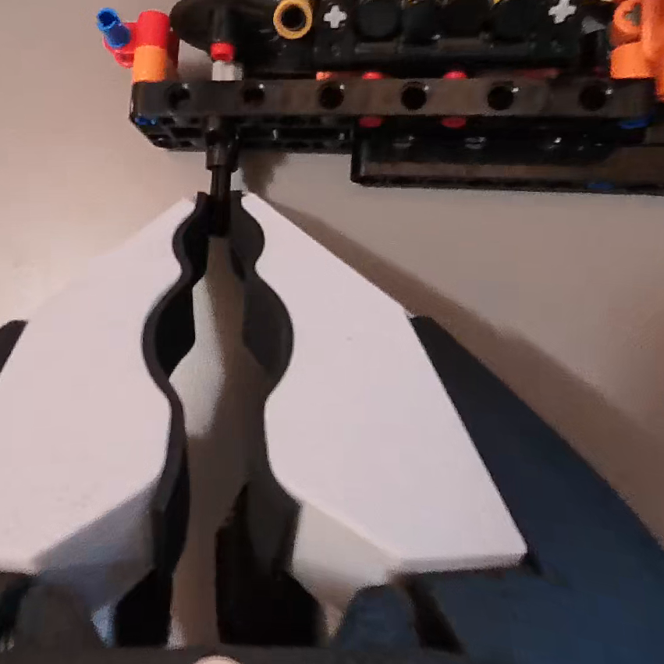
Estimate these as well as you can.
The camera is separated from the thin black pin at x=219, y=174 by 137 millimeters.
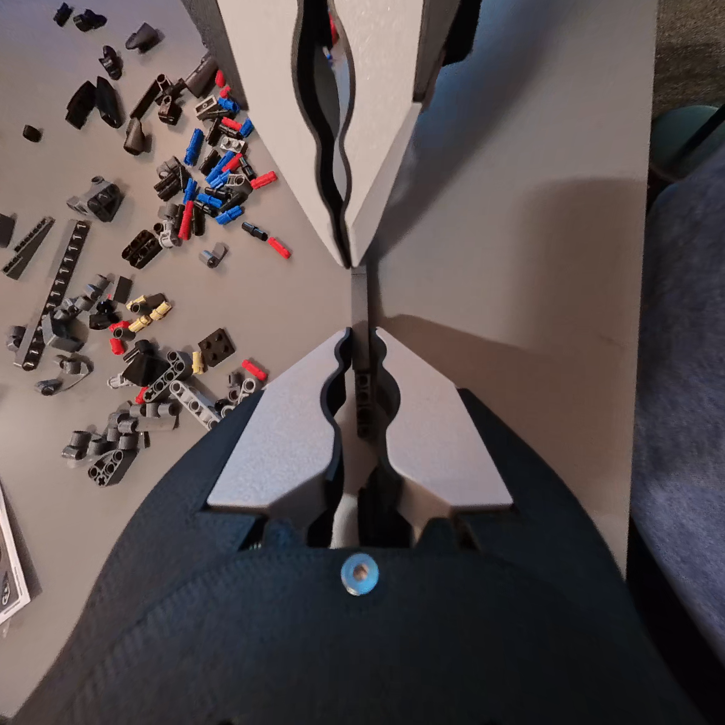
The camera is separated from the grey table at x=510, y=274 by 145 millimeters.
